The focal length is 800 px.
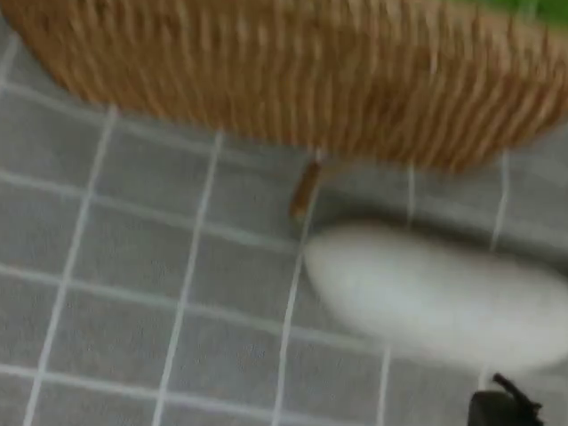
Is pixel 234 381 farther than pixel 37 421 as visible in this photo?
Yes

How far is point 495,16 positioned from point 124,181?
171 mm

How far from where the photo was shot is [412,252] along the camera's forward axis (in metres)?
0.36

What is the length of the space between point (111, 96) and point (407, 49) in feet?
0.44

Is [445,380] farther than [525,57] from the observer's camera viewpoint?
Yes

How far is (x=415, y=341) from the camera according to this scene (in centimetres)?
35.8

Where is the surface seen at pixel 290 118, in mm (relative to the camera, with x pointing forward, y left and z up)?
(354, -3, 41)

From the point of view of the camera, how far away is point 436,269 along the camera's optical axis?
13.95 inches

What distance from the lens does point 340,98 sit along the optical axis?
333 mm

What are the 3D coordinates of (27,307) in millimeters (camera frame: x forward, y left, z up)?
(327, 105, -39)

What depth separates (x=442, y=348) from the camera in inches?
14.05

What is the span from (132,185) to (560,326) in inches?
7.93

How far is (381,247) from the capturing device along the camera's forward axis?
14.09 inches

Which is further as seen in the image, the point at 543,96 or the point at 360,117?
the point at 360,117

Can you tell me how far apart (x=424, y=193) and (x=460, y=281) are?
62 millimetres

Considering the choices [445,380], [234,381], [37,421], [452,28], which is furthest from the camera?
[445,380]

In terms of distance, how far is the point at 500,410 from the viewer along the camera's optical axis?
4.13 inches

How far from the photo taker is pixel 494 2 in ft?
1.41

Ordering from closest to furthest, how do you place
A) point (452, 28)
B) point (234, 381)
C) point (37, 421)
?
point (452, 28) < point (37, 421) < point (234, 381)

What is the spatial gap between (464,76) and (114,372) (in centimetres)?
18.3

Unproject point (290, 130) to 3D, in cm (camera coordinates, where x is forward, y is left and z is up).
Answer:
(36.5, -0.3, 3.7)

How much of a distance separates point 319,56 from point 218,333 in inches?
4.96

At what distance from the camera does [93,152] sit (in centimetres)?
35.7
